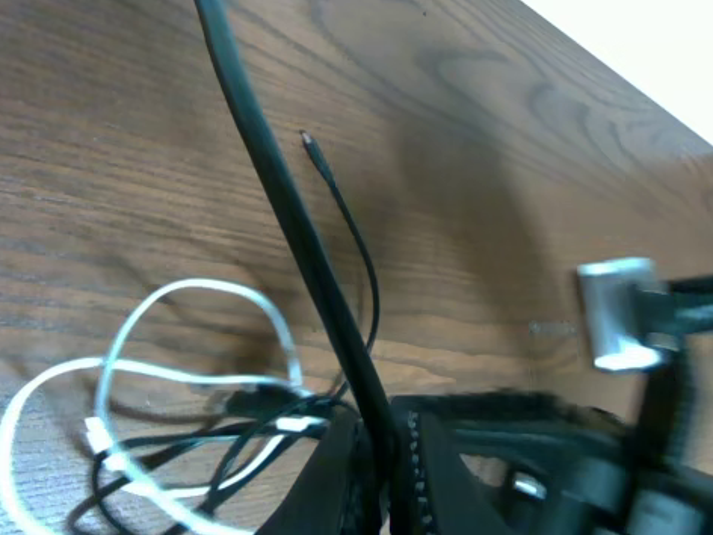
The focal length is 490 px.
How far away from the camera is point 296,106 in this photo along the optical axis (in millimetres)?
308

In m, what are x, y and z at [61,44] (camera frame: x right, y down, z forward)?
(-0.136, -0.103, 0.234)

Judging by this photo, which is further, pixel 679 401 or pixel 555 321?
pixel 555 321

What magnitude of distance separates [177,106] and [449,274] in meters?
0.227

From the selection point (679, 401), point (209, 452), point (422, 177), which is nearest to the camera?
point (679, 401)

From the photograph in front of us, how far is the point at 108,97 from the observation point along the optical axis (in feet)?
0.804

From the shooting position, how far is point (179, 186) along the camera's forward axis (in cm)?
26.4

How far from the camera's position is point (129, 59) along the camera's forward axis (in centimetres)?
25.1

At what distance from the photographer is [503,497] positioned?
0.527 feet

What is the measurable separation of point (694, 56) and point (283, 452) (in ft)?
1.960

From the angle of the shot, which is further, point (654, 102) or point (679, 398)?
point (654, 102)

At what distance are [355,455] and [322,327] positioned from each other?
0.236 m

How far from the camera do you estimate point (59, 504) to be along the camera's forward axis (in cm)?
23.1

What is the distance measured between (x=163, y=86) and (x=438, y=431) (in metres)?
0.244

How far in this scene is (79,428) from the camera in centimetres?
23.6

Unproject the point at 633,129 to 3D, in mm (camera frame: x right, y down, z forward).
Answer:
(350, -175, 595)

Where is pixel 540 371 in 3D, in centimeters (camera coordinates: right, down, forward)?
(17.7, 10.0, 46.1)

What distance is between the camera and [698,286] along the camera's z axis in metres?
0.163

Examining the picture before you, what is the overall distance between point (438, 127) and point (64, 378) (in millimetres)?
297

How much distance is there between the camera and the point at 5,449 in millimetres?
220

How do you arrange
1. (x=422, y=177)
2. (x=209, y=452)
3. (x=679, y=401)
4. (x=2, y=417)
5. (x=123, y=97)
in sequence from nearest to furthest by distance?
(x=679, y=401) < (x=2, y=417) < (x=123, y=97) < (x=209, y=452) < (x=422, y=177)

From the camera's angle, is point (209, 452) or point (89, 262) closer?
point (89, 262)

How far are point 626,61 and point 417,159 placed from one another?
0.356 metres
